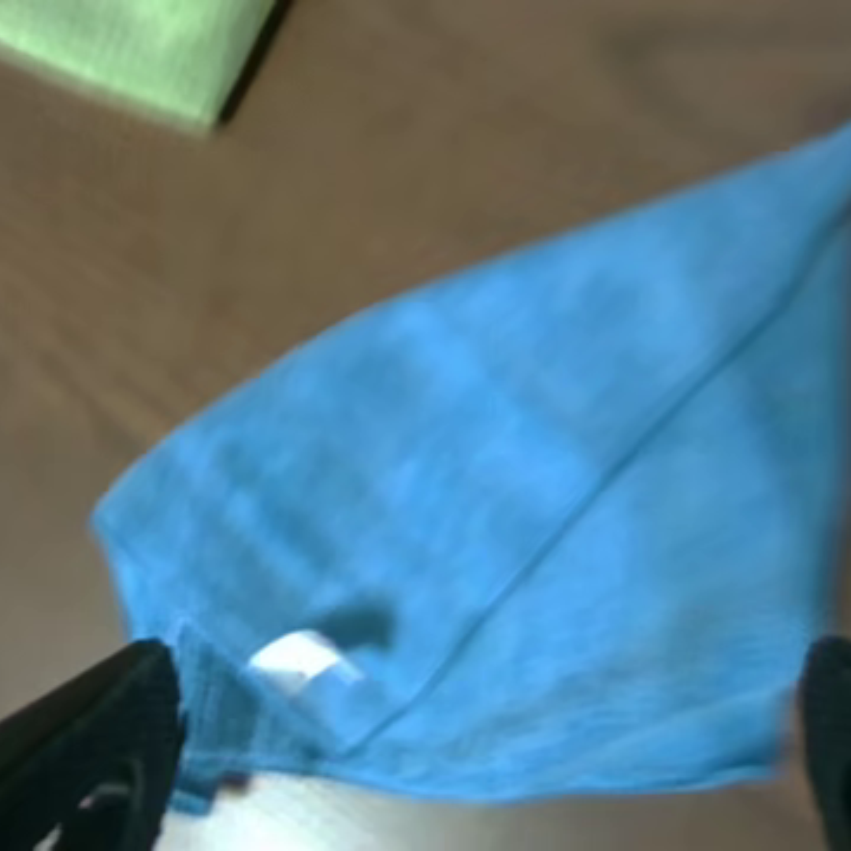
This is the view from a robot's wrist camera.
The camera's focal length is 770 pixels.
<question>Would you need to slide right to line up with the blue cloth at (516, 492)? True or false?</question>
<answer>true</answer>
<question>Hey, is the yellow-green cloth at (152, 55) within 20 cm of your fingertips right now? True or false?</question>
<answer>false</answer>
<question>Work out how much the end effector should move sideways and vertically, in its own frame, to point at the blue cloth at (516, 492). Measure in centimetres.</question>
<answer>The alignment correction needed for the blue cloth at (516, 492) in the gripper's own frame is 1.2 cm right and 7.0 cm down.</answer>
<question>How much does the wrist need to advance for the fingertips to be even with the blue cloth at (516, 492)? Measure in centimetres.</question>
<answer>The forward offset of the blue cloth at (516, 492) from the gripper's fingertips along the tool axis is 17.6 cm.</answer>
